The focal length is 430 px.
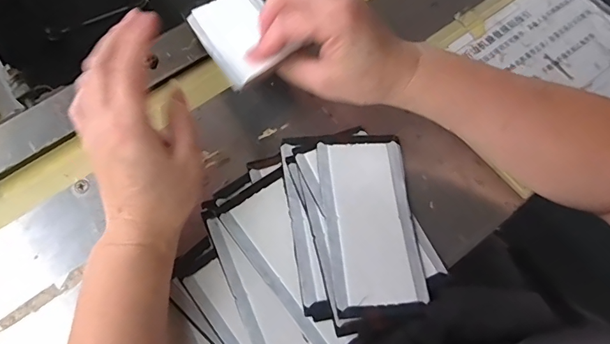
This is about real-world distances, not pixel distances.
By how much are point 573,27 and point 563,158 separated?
0.189 m

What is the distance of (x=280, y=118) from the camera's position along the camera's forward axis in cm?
38.9

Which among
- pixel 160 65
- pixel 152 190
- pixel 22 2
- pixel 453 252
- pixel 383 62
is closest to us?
pixel 152 190

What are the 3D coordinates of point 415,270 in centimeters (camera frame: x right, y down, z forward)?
(8.4, 7.5, 32.3)

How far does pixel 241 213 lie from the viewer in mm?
340

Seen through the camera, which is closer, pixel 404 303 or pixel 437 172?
pixel 404 303

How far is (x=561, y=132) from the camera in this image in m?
0.312

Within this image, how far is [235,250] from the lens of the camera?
32.9 cm

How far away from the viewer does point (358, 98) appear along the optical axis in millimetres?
323

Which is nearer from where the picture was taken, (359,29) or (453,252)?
(359,29)

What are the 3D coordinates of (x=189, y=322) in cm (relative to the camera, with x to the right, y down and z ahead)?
(-8.4, 10.9, 31.0)

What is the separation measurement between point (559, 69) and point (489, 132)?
145mm

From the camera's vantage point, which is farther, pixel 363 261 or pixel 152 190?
pixel 363 261

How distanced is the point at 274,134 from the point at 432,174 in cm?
14.4

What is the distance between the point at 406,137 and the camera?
380 mm

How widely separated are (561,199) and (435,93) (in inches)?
5.26

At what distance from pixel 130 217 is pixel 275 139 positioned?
14.6 cm

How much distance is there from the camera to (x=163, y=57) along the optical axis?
39.0cm

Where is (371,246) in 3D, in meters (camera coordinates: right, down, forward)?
(0.051, 0.057, 0.326)

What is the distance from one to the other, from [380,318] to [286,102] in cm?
20.5

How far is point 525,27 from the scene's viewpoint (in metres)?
0.427

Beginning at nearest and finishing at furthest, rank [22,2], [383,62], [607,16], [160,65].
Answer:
[383,62] → [160,65] → [607,16] → [22,2]

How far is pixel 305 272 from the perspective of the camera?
319 mm
